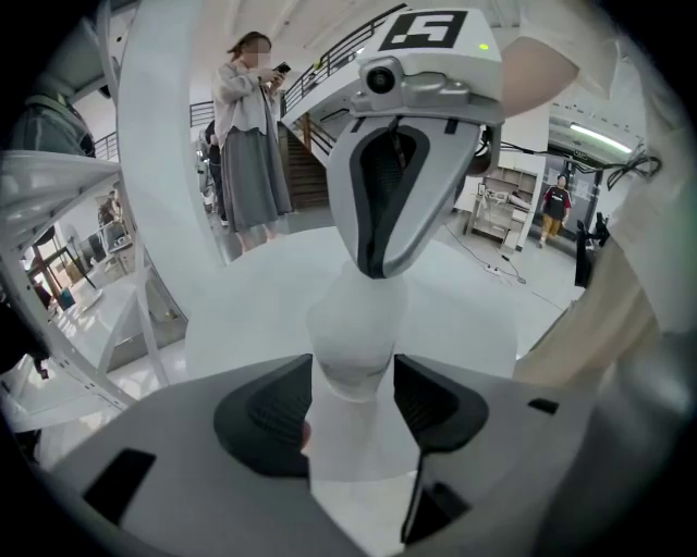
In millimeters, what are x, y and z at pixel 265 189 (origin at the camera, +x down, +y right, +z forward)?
(-514, -496, 818)

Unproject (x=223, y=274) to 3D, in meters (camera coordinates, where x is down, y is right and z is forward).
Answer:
(-0.007, -0.246, 0.271)

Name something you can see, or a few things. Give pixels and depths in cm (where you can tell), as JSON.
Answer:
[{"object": "white cotton swab container", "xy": [351, 371]}, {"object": "person", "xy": [248, 143], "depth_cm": 63.9}]

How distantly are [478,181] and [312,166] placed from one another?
326.1cm

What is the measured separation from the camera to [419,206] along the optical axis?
0.091m

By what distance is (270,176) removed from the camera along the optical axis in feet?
2.734

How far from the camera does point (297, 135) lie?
3578 mm

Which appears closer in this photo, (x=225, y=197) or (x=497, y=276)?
(x=225, y=197)

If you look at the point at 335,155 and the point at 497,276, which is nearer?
the point at 335,155

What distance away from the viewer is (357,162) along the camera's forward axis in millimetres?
106

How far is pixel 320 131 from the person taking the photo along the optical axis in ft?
9.938

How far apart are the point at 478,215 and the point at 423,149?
318.4 centimetres

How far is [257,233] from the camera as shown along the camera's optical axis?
1.023 m

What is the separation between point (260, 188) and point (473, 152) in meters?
1.026

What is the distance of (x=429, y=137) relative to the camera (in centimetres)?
8.8

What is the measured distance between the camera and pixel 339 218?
110 millimetres

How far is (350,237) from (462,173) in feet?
0.282

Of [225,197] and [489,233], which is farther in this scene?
[489,233]
